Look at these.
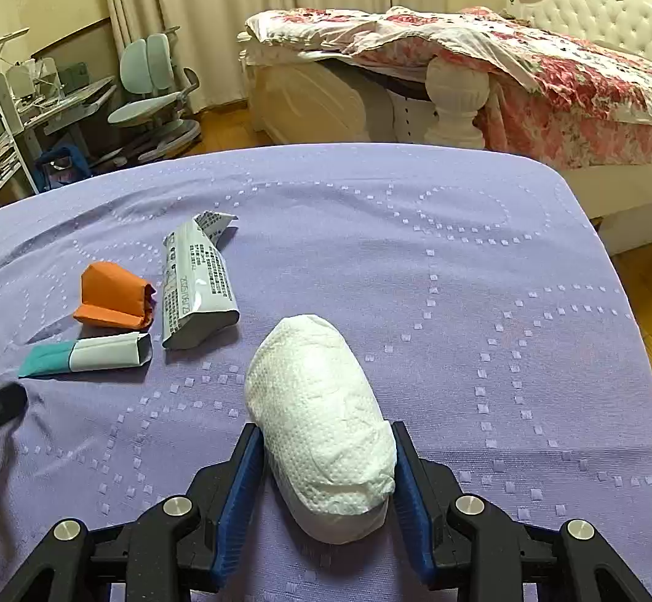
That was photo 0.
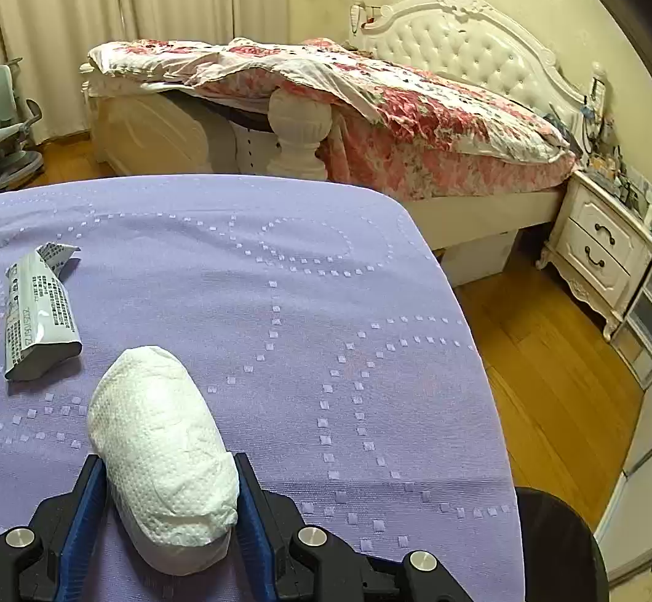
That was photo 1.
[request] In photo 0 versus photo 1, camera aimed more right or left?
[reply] left
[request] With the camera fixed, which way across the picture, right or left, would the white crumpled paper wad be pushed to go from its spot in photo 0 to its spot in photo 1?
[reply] left
